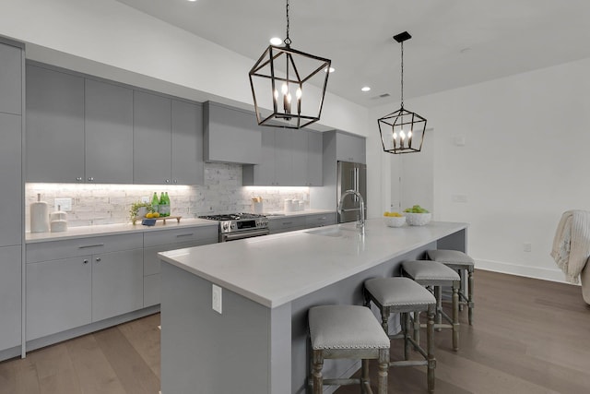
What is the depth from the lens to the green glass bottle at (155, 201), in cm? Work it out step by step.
Edge pixels: (155, 191), (154, 212)
Physical size parallel to the image plane ≈ 23.8 cm
Apparent size = √((155 - 154)² + (212 - 191)²) = 21 px
Focal length ≈ 300 px
Depth = focal length × physical size / apparent size = 300 × 23.8 / 21 = 340.0 cm
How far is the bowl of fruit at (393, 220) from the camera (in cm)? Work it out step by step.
Edge pixels: (384, 219), (405, 219)
Physical size parallel to the image plane ≈ 21.8 cm
Apparent size = 405 - 384 = 21 px
Depth = focal length × physical size / apparent size = 300 × 21.8 / 21 = 311.4 cm
